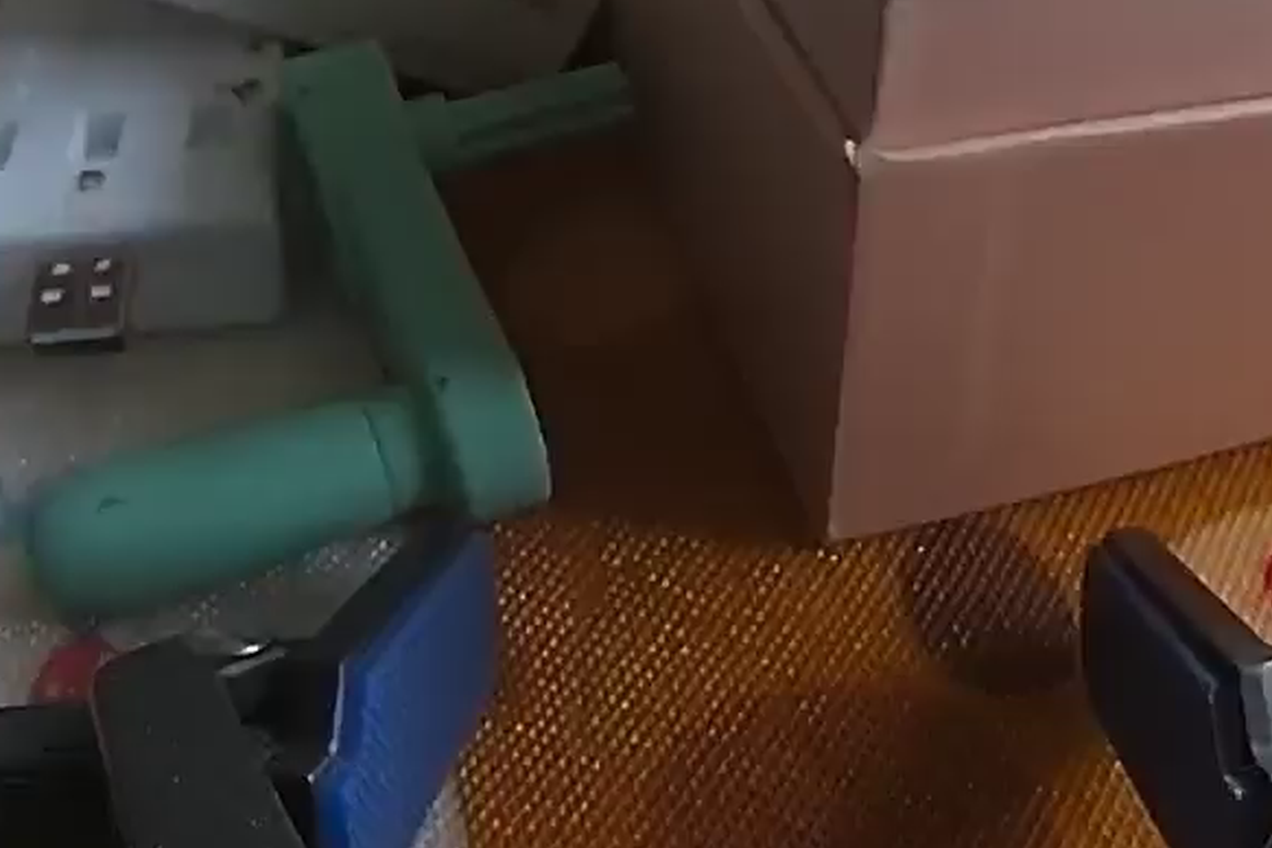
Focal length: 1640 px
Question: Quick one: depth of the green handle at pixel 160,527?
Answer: 15.7 cm

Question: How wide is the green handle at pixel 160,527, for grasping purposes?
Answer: 1.5 cm

